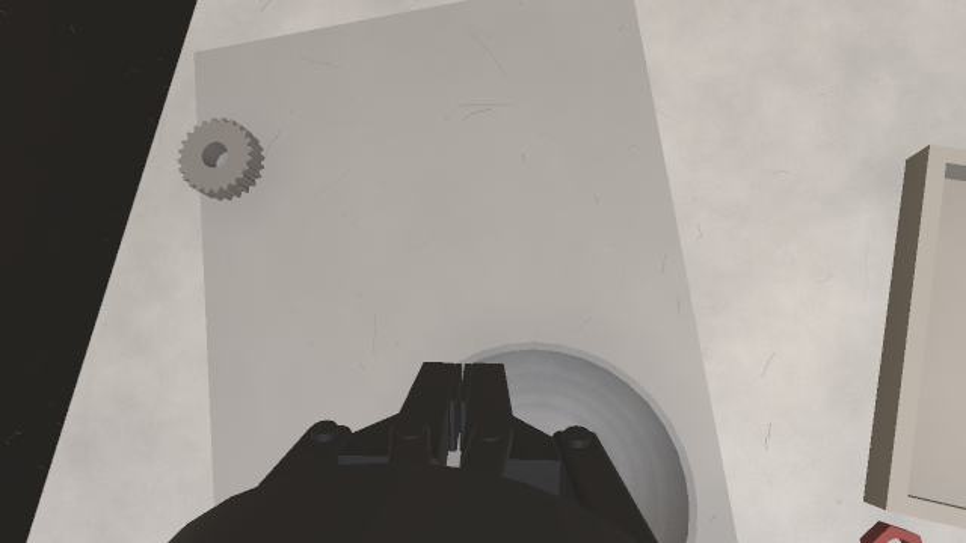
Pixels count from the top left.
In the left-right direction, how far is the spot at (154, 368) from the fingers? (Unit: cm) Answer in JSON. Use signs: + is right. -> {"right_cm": -16.5}
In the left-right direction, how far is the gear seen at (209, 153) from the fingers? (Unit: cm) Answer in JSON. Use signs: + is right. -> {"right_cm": -14.3}
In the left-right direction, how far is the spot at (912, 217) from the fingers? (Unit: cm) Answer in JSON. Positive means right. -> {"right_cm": 18.2}
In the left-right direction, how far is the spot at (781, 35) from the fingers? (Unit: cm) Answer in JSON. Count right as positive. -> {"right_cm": 13.9}
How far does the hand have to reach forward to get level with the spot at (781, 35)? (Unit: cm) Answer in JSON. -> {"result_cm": 20.6}
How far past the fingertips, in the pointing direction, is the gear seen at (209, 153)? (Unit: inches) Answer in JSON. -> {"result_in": 7.5}
